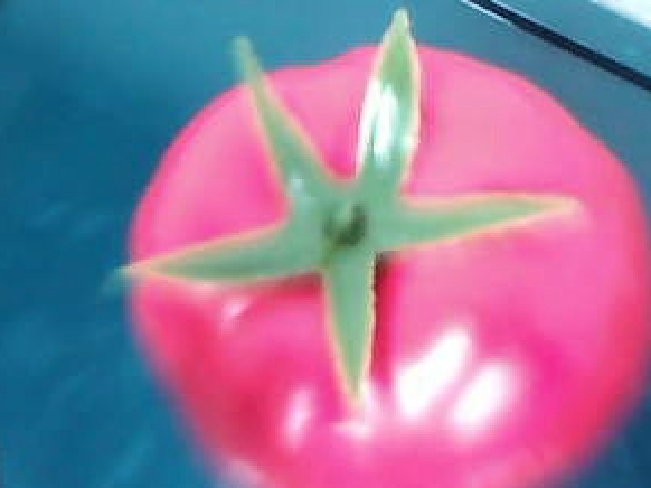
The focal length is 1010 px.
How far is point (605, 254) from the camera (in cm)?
13.7
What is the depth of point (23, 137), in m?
0.214
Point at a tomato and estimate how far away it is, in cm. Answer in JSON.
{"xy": [394, 265], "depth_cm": 13.6}
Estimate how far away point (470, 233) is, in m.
0.134
